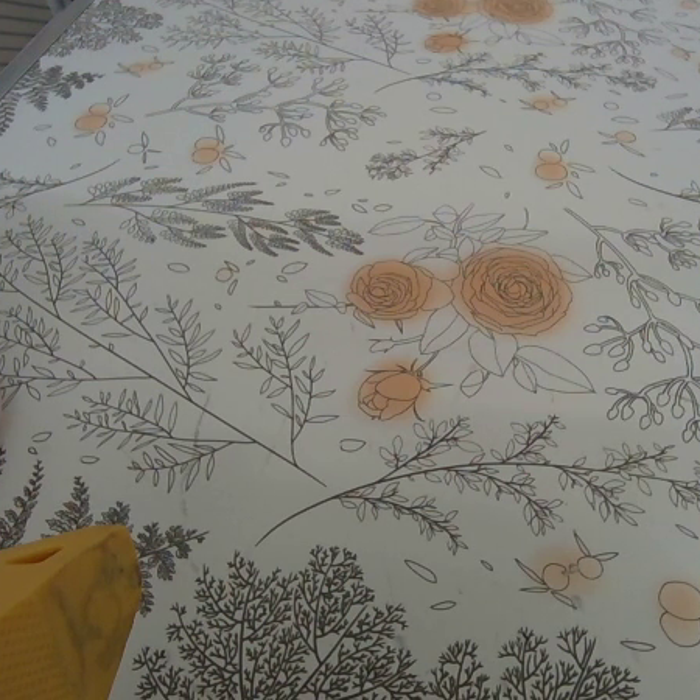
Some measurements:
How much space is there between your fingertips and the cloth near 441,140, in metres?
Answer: 0.199 metres
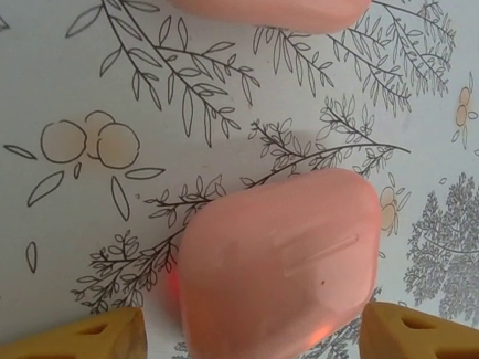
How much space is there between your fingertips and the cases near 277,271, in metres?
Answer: 0.014 metres
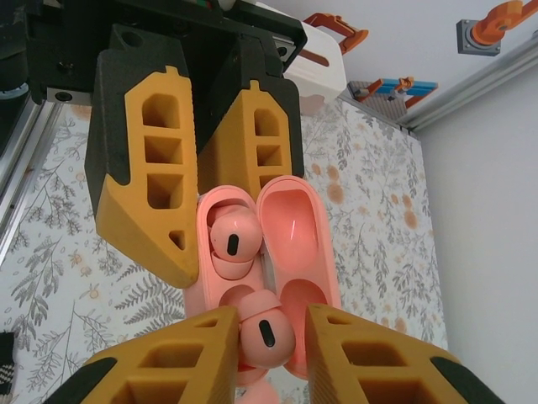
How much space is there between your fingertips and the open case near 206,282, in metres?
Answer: 0.022 metres
